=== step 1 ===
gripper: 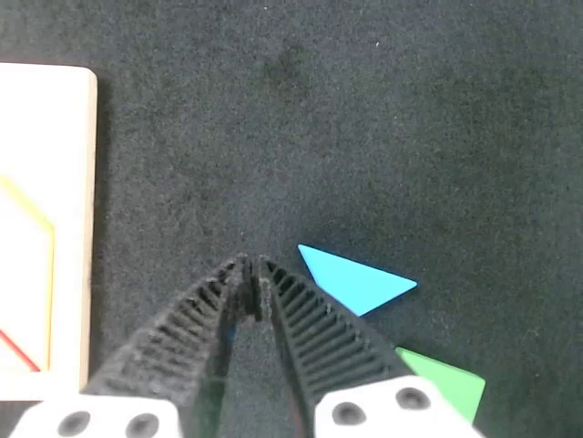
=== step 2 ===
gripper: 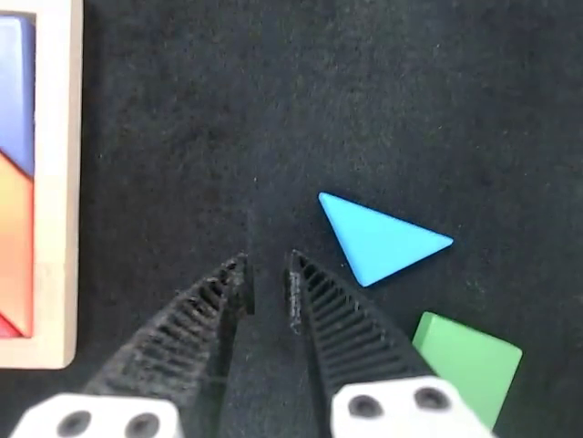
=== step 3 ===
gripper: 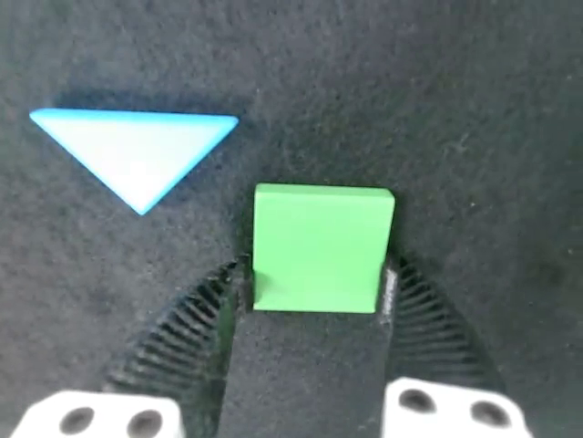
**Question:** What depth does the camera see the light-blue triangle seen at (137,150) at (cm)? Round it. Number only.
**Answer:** 10

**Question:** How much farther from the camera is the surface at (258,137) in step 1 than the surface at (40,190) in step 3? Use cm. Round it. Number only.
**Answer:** 5

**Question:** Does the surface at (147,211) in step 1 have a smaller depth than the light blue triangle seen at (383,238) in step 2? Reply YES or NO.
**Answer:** NO

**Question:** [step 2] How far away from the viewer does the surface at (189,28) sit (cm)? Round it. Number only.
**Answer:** 14

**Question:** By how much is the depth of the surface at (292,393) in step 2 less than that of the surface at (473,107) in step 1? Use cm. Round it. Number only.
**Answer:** 3

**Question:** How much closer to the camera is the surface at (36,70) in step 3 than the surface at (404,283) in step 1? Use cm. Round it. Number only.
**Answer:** 6

